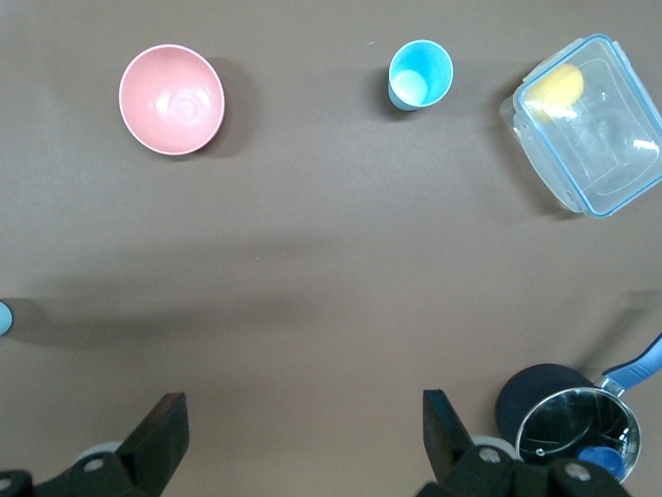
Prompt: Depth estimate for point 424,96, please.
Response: Approximately 0.547 metres

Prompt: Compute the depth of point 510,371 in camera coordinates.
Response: Approximately 0.618 metres

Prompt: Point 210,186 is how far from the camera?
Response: Approximately 0.571 metres

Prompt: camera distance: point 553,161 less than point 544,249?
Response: Yes

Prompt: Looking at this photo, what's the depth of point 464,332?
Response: Approximately 0.607 metres

